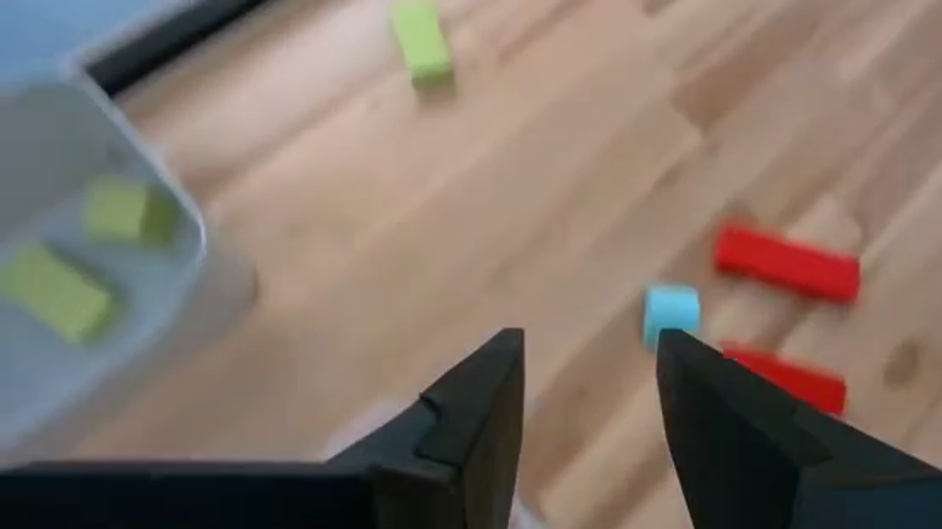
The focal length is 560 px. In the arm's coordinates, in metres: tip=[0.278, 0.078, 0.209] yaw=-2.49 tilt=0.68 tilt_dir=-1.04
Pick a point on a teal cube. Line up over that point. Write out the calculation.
Teal cube: at (671, 311)
Going straight down, the gripper lands at: (533, 417)
Gap right in the picture ≈ 0.081 m
Gap up in the picture ≈ 0.062 m
Picture right, in the arm's axes = (cos(yaw), sin(yaw)) = (cos(-2.49), sin(-2.49)) = (-0.795, -0.606)
Picture up, in the arm's axes = (-sin(yaw), cos(yaw)) = (0.606, -0.795)
Move = gap right · picture right + gap up · picture up = 0.081 · (-0.795, -0.606) + 0.062 · (0.606, -0.795) = (-0.027, -0.098) m
New position = tip + move = (0.278, 0.078) + (-0.027, -0.098) = (0.251, -0.020) m
Length of the move = √((-0.027)² + (-0.098)²) = 0.102 m
Lined up to begin with (within 0.02 m)? 0.102 ≥ 0.02, so no
